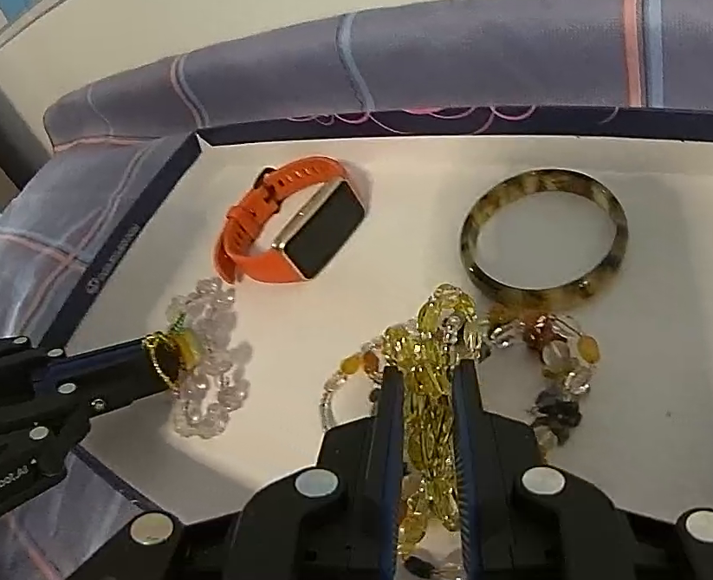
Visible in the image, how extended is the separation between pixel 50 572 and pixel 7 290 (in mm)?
250

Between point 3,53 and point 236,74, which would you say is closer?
point 236,74

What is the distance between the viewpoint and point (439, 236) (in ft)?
0.69

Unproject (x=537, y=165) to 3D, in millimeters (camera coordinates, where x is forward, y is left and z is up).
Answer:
(202, -73, 50)

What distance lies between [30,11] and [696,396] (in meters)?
0.66

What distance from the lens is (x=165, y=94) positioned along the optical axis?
407 mm

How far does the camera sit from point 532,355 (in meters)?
0.16

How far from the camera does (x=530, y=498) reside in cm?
7.4

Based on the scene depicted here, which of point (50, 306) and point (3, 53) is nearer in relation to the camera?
point (50, 306)

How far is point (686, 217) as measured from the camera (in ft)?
0.54

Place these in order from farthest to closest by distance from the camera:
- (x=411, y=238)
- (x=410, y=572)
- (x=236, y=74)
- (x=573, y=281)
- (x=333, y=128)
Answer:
(x=236, y=74) → (x=333, y=128) → (x=411, y=238) → (x=573, y=281) → (x=410, y=572)

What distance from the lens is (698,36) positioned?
181 millimetres

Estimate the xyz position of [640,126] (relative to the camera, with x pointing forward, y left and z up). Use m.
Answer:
(0.168, -0.103, 0.060)

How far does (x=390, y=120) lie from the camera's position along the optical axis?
0.23 m

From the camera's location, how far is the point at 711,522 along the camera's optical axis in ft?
0.20

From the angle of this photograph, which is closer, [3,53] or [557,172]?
[557,172]

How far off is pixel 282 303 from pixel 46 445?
114 millimetres

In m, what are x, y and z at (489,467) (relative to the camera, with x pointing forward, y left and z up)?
(0.086, -0.022, -0.031)

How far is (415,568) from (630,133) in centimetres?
16.6

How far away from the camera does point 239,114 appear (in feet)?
1.24

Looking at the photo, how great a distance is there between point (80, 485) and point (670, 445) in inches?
9.53

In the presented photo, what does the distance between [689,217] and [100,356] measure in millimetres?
230

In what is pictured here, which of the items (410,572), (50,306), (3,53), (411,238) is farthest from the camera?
(3,53)
